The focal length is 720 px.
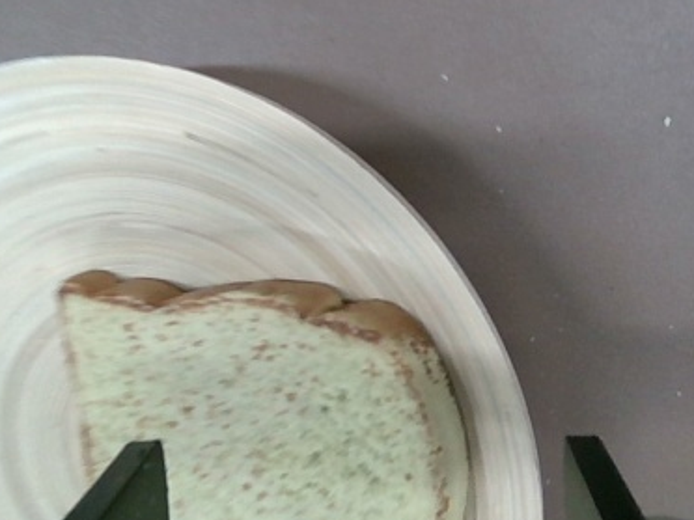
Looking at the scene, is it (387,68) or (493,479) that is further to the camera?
(387,68)

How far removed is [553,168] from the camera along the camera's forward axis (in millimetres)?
238

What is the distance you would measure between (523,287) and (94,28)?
0.19 meters

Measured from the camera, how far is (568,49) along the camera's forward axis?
0.23 metres

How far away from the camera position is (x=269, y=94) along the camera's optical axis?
0.26m

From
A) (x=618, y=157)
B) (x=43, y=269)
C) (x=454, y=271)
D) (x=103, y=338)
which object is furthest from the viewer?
(x=43, y=269)

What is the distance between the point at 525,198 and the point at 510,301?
37mm

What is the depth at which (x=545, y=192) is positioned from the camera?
240 millimetres

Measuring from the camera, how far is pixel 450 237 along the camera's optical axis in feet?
0.83

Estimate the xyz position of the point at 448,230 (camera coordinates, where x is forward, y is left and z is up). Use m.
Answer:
(0.253, -0.036, 0.011)

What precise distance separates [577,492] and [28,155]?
20.8cm

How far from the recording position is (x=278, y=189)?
0.749 ft

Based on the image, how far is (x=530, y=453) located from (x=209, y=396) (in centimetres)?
10.2

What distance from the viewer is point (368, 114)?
9.95 inches

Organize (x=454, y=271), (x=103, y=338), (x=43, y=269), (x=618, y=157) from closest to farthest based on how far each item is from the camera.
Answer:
(x=454, y=271) < (x=618, y=157) < (x=103, y=338) < (x=43, y=269)

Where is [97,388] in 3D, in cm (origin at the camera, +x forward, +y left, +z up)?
(25.7, 8.3, -4.3)

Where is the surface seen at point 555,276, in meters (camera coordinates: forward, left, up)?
(0.245, -0.072, -0.006)

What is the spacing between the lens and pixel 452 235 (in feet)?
0.83

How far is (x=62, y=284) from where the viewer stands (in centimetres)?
25.5

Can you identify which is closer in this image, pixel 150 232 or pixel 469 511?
pixel 469 511

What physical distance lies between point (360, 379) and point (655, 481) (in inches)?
4.58

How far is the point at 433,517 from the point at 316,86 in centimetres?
14.8
